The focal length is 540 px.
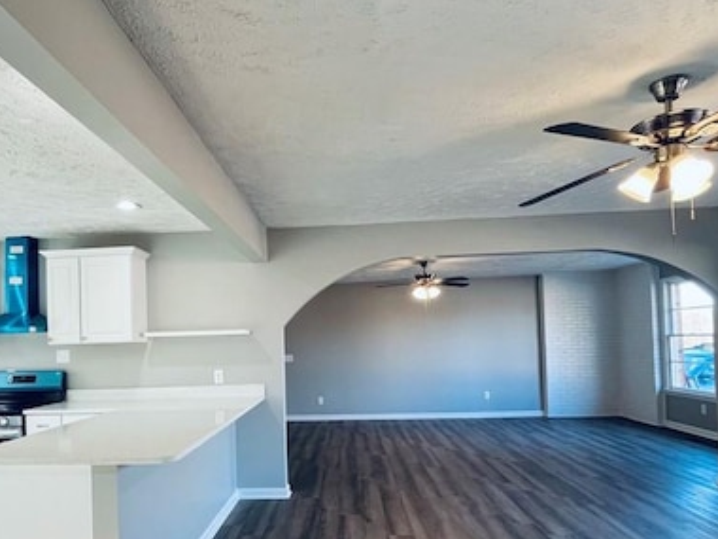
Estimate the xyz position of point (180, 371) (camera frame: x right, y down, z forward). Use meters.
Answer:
(-1.59, 0.92, 4.57)

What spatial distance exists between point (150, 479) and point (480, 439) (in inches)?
212

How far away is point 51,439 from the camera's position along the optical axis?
254cm

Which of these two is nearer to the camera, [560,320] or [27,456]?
[27,456]

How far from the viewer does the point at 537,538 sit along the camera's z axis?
3.55 meters

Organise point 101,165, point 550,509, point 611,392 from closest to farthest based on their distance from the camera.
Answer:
point 101,165 < point 550,509 < point 611,392

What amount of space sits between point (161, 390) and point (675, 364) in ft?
22.7

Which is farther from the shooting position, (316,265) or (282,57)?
(316,265)

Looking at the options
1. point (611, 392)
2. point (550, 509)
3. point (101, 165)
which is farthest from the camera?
point (611, 392)

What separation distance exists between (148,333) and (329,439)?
3641mm

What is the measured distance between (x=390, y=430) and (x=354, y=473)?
263 centimetres

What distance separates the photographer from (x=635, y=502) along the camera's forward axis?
433 centimetres

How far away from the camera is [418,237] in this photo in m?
4.85

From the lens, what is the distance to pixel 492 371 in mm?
9029

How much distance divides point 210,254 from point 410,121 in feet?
8.51

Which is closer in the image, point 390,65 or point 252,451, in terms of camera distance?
point 390,65

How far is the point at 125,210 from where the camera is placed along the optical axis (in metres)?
3.82

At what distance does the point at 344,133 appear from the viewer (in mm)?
2824

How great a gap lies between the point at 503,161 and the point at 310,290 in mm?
2054

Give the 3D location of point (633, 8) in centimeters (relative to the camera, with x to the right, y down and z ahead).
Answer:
(88, -83, 191)

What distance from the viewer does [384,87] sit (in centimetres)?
235

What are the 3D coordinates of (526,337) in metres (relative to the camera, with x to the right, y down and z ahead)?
(2.76, 1.18, 9.10)

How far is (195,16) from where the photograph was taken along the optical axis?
179cm
